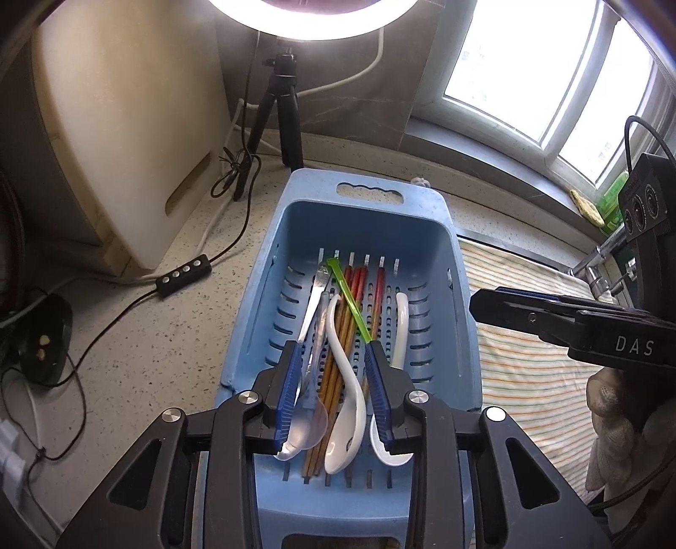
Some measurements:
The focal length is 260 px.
table visible?
Yes.
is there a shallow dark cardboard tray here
No.
